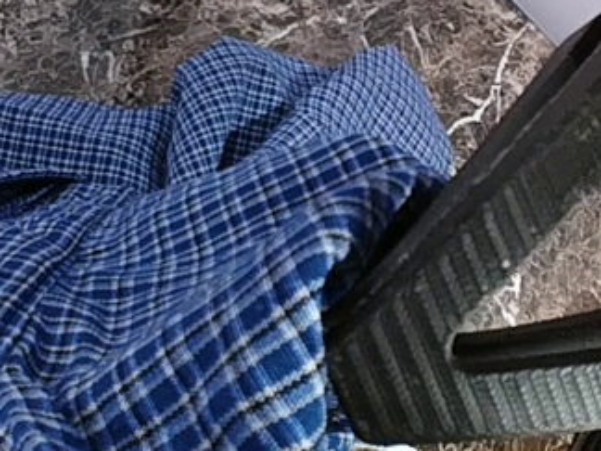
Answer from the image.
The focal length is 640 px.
| the point at [110, 10] distance to camera (centimetres) | 40 |
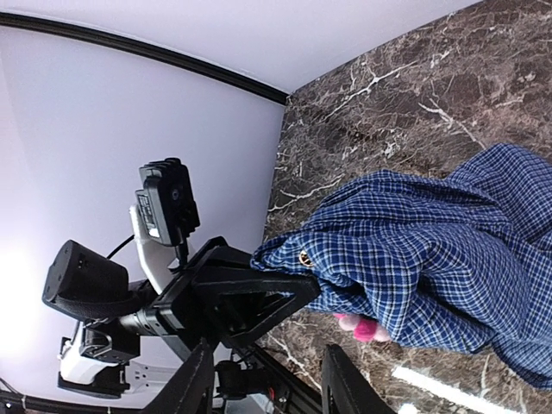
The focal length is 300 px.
| the point at [72, 256] distance to camera (centimetres) | 19 |
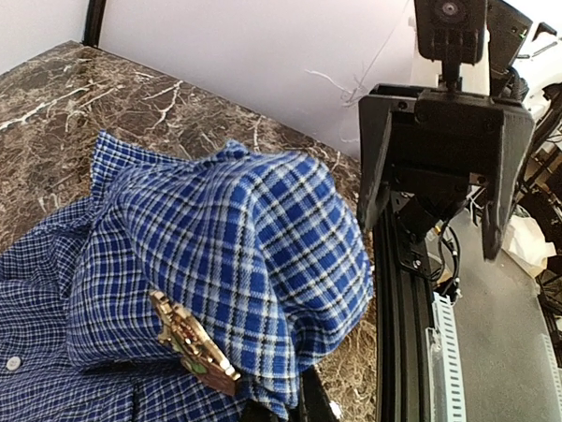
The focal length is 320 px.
| the point at [184, 345] distance to camera (centimetres) | 8 |
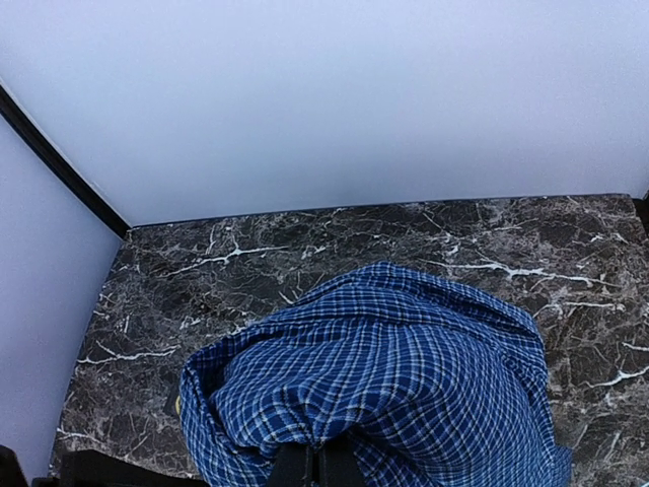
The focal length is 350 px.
| the point at [466, 181] distance to camera (centimetres) | 53 |
